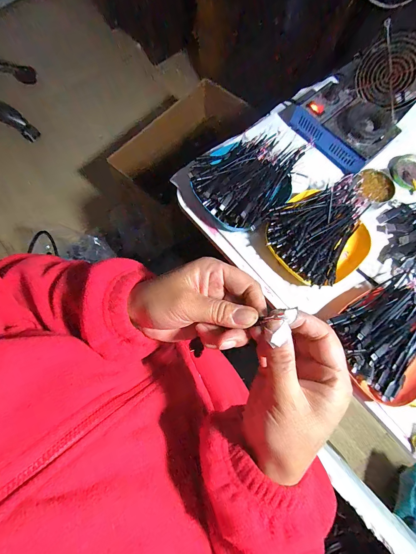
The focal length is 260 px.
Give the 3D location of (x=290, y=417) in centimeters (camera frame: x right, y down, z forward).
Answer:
(5.7, 10.1, 18.4)

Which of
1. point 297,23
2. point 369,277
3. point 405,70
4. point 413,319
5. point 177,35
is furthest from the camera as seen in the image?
point 177,35

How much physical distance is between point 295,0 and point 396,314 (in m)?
0.755

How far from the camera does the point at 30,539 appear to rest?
0.480 ft

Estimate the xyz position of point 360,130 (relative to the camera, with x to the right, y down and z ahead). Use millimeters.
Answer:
(241, -230, 445)

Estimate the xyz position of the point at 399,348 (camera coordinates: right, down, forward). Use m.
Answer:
(0.245, 0.095, 0.345)

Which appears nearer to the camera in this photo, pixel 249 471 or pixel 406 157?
pixel 249 471

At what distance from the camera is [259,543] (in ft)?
0.593

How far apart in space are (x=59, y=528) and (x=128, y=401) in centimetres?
10.0

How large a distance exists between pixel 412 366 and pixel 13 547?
43.7cm

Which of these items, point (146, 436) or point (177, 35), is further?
point (177, 35)

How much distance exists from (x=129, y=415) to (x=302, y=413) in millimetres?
152

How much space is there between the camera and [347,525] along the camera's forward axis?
0.432m

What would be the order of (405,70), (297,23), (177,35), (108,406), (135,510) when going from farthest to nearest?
(177,35), (297,23), (405,70), (108,406), (135,510)

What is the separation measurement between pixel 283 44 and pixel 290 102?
1.234 ft

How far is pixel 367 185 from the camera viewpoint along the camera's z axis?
1.495 feet

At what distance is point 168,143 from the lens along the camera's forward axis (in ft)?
3.211

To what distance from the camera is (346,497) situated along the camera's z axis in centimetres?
36.9

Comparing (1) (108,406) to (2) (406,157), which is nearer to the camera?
(1) (108,406)

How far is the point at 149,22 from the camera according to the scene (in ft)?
3.126

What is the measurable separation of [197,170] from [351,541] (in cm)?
65.0

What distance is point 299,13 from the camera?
2.229 feet

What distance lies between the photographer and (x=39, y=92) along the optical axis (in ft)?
3.787
